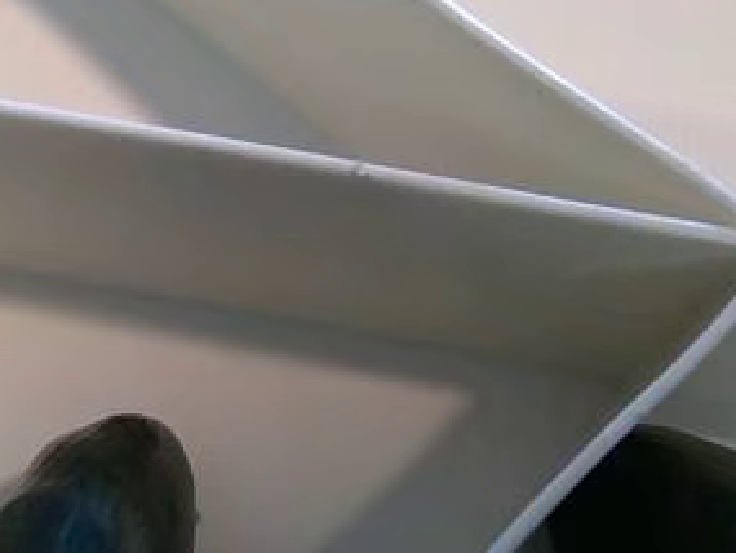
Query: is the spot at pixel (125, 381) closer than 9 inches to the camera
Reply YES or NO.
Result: YES
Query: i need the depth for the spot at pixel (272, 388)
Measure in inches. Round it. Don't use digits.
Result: four inches
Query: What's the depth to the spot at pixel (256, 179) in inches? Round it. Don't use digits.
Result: four inches
